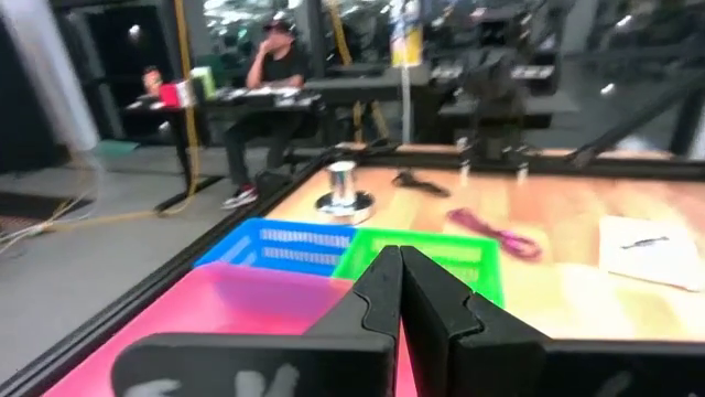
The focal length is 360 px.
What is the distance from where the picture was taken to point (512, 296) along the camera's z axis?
0.378 metres

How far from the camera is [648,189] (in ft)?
1.963

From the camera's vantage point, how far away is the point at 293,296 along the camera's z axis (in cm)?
33.2

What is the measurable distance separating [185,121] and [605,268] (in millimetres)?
2852

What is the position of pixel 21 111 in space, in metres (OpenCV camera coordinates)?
(-3.705, -1.004, 3.921)

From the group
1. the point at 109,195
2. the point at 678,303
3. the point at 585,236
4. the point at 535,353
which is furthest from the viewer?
the point at 109,195

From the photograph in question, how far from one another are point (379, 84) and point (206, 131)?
3.207 metres

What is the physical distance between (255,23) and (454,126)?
3345 millimetres

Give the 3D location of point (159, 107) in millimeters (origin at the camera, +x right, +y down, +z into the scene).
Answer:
(-1380, -667, 2491)

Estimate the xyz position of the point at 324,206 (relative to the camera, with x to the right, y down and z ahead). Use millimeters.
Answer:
(-50, 7, 570)

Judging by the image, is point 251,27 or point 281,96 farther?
point 251,27

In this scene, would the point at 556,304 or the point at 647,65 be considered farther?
the point at 647,65

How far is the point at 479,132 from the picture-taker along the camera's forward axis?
0.701 meters

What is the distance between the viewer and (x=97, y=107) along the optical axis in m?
4.624

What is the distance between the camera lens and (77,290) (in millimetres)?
2025

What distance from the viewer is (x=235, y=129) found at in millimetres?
2656

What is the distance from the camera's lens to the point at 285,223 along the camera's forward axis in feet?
1.455

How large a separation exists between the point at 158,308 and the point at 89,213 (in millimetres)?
3456

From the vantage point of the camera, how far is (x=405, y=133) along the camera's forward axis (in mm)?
1089

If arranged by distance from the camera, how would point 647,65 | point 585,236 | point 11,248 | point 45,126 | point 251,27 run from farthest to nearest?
point 45,126
point 251,27
point 647,65
point 11,248
point 585,236

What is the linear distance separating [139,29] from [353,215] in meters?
4.755

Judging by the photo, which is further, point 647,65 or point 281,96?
point 647,65

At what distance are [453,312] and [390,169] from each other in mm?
706
